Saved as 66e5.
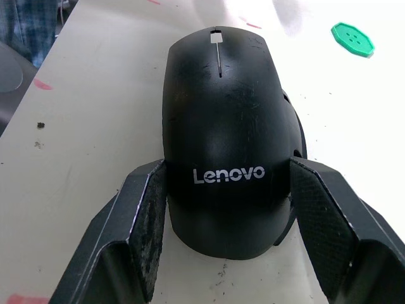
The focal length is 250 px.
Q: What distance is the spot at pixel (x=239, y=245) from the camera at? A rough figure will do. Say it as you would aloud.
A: four inches
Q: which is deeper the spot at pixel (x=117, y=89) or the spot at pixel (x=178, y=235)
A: the spot at pixel (x=117, y=89)
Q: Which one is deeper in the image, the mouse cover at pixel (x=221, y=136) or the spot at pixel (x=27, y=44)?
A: the spot at pixel (x=27, y=44)
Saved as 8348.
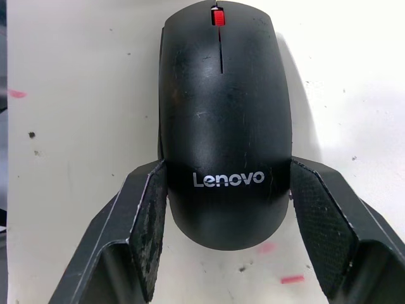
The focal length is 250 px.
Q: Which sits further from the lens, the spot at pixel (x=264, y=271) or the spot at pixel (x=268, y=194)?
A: the spot at pixel (x=264, y=271)
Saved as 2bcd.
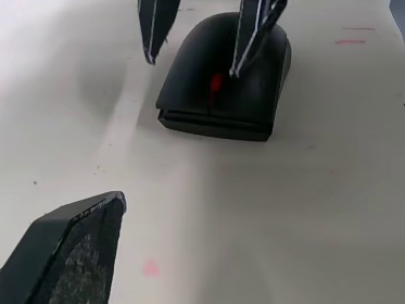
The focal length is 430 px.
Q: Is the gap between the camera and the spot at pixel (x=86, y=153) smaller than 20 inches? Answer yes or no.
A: yes
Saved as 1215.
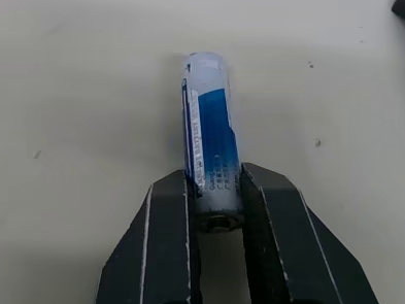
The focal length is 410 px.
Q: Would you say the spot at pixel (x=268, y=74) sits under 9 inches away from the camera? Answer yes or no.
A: yes
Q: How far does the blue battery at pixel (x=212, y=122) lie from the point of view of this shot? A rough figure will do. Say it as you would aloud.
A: four inches
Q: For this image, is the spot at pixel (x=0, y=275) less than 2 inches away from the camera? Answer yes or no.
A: no
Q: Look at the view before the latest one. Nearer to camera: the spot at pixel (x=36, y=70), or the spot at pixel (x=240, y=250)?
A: the spot at pixel (x=240, y=250)
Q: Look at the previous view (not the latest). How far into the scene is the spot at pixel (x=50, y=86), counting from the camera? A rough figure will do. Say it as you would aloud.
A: ten inches
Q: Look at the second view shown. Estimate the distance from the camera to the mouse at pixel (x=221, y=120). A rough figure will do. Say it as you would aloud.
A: four inches
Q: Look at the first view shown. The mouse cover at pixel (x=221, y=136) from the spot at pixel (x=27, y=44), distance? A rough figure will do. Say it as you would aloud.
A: thirty-one inches
